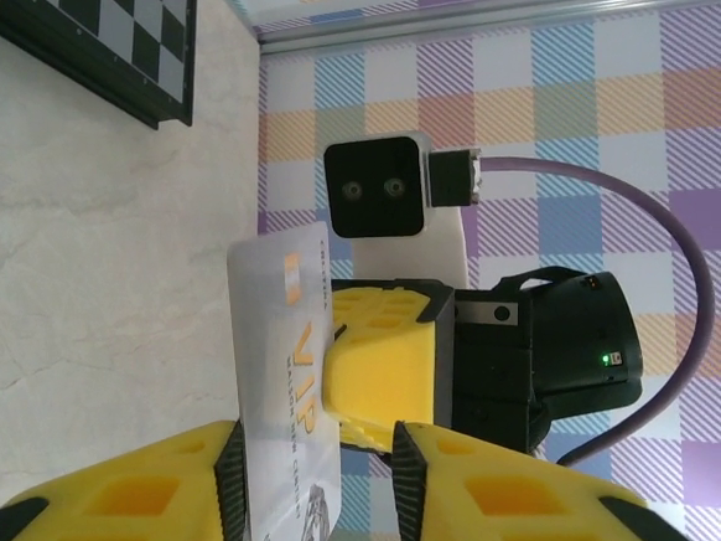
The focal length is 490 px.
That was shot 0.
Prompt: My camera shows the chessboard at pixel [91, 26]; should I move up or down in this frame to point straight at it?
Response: up

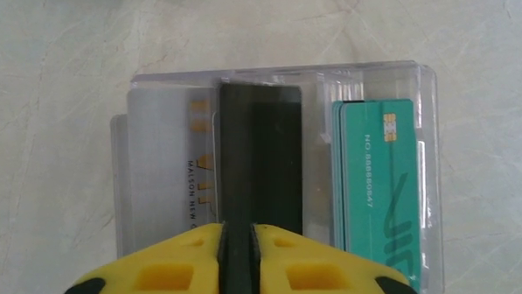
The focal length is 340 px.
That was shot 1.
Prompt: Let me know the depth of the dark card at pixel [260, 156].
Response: 4.7 in

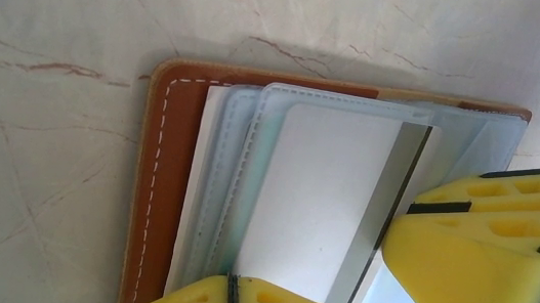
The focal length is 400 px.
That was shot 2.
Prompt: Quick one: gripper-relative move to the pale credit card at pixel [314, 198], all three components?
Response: right 0.8 in, then up 0.6 in, then forward 0.7 in

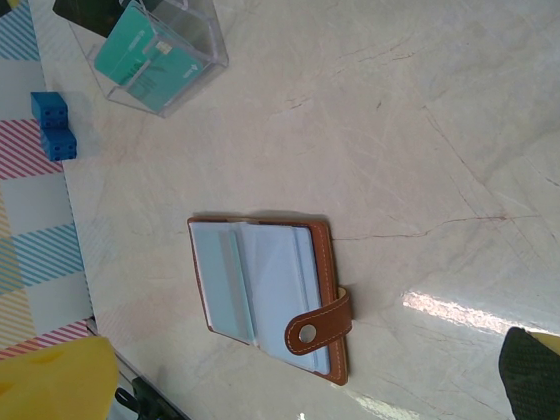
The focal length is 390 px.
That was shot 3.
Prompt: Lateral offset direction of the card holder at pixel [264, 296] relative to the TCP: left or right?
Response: left

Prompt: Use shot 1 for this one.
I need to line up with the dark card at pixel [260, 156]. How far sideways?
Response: right 0.3 in

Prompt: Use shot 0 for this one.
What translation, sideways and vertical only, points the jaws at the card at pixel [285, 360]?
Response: left 0.3 in, then up 0.4 in

